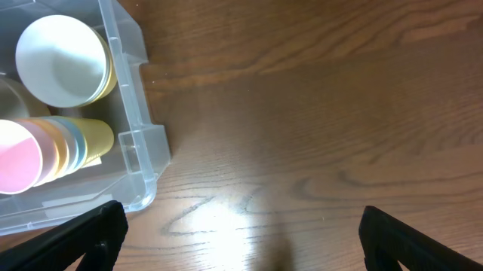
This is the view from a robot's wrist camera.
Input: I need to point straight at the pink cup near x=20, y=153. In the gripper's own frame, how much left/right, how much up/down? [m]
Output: left: 0.219 m, down: 0.046 m
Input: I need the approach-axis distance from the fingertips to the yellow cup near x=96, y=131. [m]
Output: 0.242 m
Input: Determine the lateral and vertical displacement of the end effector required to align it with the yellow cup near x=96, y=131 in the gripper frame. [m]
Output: left: 0.204 m, down: 0.068 m
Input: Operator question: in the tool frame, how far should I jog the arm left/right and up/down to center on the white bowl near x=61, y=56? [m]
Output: left: 0.249 m, up: 0.030 m
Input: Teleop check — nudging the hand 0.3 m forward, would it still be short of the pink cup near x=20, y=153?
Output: no
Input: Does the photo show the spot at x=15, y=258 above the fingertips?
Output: no
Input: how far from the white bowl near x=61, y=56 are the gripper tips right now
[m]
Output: 0.375 m
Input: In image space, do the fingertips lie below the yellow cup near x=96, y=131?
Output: yes
